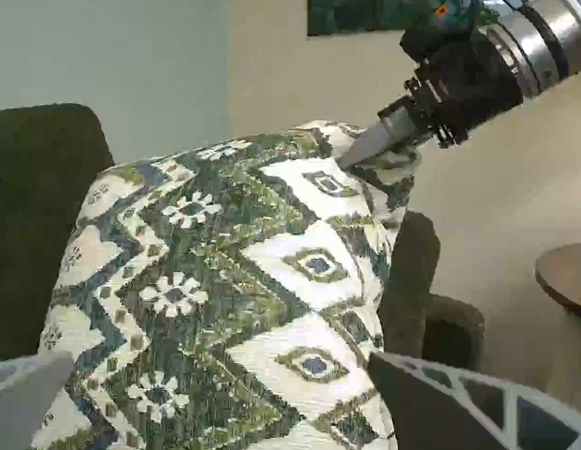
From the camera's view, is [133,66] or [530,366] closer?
[133,66]

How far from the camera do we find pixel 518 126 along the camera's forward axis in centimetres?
138.8

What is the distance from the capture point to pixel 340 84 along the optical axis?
1593 millimetres

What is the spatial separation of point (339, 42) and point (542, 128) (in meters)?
0.68

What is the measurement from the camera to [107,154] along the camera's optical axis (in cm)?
86.4

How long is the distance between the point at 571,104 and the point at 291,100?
2.868ft

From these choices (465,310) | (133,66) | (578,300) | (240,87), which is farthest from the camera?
(240,87)

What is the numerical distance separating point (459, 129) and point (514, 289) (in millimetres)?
1255

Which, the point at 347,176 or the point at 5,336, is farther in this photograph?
the point at 5,336

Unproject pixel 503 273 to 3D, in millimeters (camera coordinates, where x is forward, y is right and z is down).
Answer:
(1504, 677, 151)

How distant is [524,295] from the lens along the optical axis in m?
1.49

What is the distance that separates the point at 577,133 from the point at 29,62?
4.841 ft

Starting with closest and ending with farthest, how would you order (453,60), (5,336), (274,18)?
(453,60), (5,336), (274,18)

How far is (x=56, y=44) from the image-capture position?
1.08 m

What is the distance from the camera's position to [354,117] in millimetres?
1602

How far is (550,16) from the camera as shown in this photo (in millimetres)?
374

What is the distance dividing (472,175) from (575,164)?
287 mm

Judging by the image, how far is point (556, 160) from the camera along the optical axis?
1362 millimetres

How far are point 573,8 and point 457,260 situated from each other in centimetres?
127.1

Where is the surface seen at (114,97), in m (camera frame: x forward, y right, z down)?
(1.272, -0.497, -0.372)

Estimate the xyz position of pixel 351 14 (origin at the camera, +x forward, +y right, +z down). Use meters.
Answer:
(1.520, 0.210, -0.687)

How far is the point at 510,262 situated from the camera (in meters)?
1.49

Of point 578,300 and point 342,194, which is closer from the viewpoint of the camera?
point 342,194
